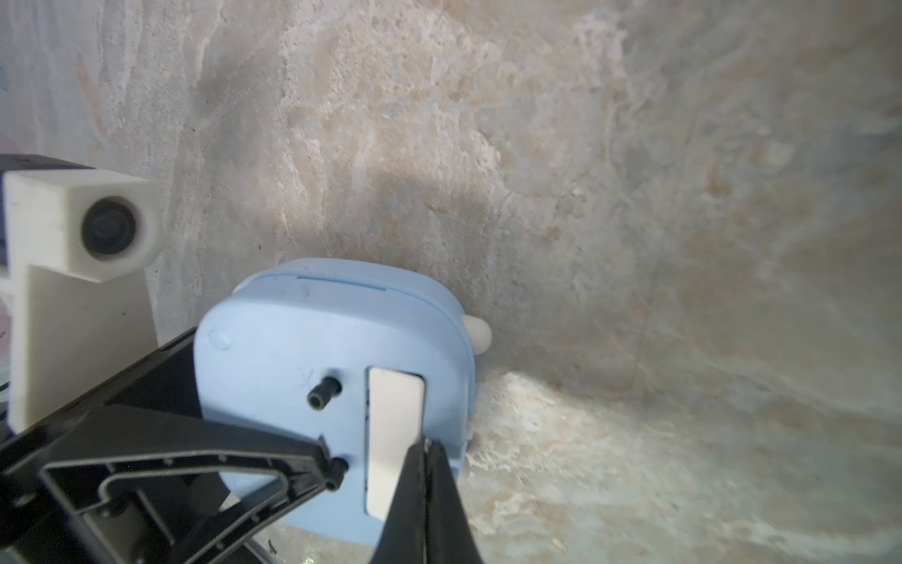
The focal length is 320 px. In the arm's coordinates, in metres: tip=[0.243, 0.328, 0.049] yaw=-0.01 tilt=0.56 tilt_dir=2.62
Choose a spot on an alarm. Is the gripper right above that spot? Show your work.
Alarm: at (273, 372)
Where the gripper would land: (477, 400)
Error right in the picture ≈ -0.043 m
Error up in the picture ≈ 0.026 m
Picture right, in the arm's axes = (cos(yaw), sin(yaw)) = (cos(-0.01), sin(-0.01)) = (1.000, -0.010)
Picture up, in the arm's axes = (-sin(yaw), cos(yaw)) = (0.010, 1.000)
Move = error right · picture right + error up · picture up = -0.043 · (1.000, -0.010) + 0.026 · (0.010, 1.000) = (-0.043, 0.026) m
Goal = tip + move = (0.243, 0.328) + (-0.043, 0.026) = (0.200, 0.354) m
Distance to move = √((-0.043)² + 0.026²) = 0.050 m
Lined up (within 0.02 m)? 0.050 ≥ 0.02, so no
